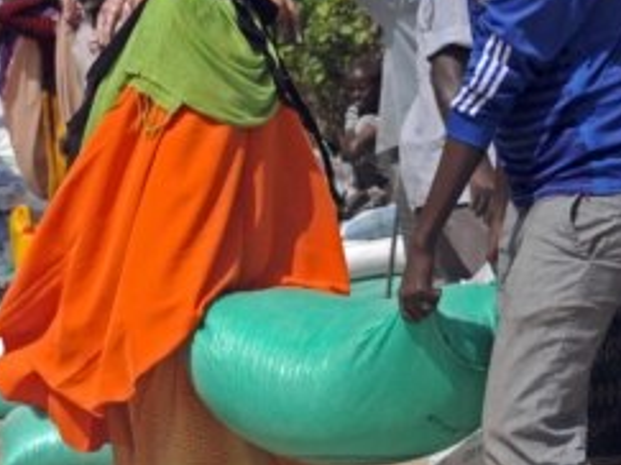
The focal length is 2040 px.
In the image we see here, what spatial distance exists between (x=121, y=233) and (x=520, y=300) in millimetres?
1168

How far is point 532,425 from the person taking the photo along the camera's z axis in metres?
4.19

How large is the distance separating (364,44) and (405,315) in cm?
702

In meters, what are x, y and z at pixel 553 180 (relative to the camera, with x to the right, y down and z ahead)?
(0.50, -0.11, 4.24)

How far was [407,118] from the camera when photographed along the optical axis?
6.49m

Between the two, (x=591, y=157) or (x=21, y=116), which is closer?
(x=591, y=157)

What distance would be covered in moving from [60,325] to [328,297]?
69 centimetres

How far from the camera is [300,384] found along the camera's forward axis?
451 centimetres

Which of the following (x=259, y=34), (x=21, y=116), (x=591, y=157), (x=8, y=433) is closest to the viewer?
(x=591, y=157)

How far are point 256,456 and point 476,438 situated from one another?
57cm

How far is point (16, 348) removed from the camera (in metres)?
5.24

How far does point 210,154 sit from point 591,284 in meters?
1.11

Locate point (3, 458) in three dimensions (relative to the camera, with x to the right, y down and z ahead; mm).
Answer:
(-1041, 769, 6907)

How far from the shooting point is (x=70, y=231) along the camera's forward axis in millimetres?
5104

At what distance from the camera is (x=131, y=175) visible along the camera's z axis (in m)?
4.98

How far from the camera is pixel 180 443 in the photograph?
4957 mm

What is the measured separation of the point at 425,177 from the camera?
630 cm

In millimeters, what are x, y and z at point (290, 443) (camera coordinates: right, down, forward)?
(-47, 474, 4612)

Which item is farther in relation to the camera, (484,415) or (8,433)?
(8,433)

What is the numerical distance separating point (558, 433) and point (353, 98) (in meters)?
6.78

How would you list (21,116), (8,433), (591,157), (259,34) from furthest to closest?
(21,116) > (8,433) > (259,34) > (591,157)

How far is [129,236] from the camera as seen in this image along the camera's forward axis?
496cm
